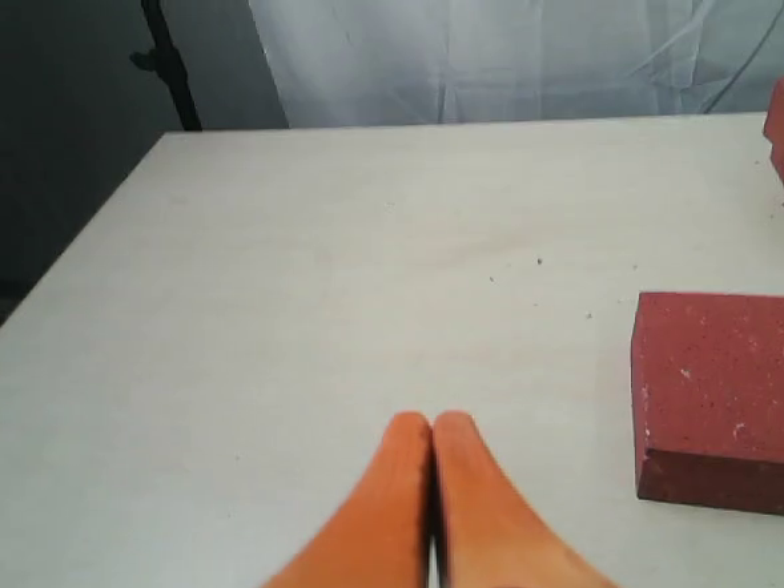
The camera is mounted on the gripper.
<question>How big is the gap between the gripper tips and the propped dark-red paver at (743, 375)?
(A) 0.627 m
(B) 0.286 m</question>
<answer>B</answer>
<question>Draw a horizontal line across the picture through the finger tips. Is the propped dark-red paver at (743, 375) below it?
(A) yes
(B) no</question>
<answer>B</answer>
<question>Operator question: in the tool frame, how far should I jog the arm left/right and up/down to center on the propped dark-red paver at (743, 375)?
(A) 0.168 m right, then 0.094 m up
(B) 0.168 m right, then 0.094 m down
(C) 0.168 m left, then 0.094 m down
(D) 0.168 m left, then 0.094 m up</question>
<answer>B</answer>
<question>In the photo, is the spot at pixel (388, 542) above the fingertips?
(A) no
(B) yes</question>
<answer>A</answer>
